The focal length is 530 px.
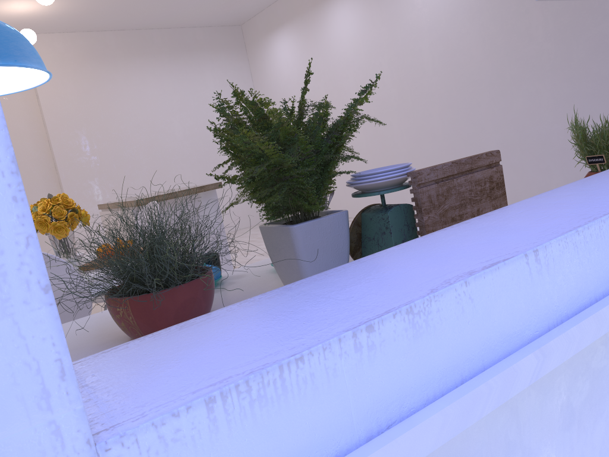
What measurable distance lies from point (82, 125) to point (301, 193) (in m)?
6.26

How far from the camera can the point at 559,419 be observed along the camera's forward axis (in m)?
0.92

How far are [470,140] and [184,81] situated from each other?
13.7ft

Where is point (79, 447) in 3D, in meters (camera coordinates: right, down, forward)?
(-0.12, 0.12, 0.29)

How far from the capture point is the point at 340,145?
3.87 ft

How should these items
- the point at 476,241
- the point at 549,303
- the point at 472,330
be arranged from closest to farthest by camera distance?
1. the point at 472,330
2. the point at 549,303
3. the point at 476,241

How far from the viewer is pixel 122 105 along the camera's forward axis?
22.5 feet

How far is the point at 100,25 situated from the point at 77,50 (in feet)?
1.37

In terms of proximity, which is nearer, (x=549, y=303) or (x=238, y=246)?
(x=549, y=303)

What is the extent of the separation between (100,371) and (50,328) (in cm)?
15

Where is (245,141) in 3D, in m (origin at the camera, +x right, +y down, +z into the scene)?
(-0.11, -0.17, 1.01)

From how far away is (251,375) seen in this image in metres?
0.35

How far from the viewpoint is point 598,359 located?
986 millimetres

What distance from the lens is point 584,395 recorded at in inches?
37.9

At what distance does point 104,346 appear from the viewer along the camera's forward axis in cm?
114

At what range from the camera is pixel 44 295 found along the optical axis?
28 cm

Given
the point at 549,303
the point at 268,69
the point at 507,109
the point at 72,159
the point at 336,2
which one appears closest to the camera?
the point at 549,303

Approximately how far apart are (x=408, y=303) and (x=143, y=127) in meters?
7.10

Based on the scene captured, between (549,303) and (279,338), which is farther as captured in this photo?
(549,303)

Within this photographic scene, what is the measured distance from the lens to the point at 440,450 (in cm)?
75

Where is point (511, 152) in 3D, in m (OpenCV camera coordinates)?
(1.82, -0.67, 4.65)

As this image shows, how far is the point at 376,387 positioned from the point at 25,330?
0.25 meters

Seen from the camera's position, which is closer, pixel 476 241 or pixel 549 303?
pixel 549 303
